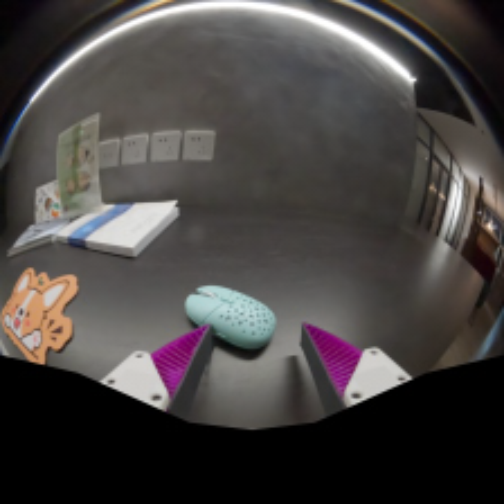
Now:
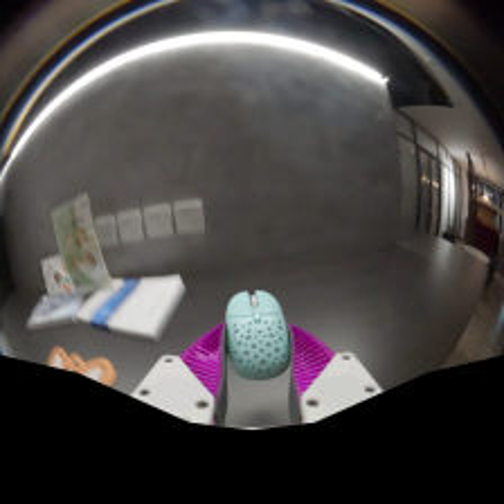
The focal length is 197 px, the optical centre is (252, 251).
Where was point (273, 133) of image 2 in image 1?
[299, 87]
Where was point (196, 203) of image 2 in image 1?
[209, 132]
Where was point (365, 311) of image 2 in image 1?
[371, 269]
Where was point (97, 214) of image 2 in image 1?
[104, 137]
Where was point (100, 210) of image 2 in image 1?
[108, 132]
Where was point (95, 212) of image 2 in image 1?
[102, 133]
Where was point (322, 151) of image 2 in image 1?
[344, 115]
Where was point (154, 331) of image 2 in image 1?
[134, 246]
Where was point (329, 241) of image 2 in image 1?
[336, 203]
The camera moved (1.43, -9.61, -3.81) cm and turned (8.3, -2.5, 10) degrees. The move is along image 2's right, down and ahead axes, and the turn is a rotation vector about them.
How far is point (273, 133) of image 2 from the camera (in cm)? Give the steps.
Match in image 1: (299, 87)
Lens distortion: too large to triangulate
Estimated depth ≈ 54.2 cm
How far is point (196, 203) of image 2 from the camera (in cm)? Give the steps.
Match in image 1: (209, 132)
Lens distortion: too large to triangulate
Estimated depth ≈ 56.6 cm
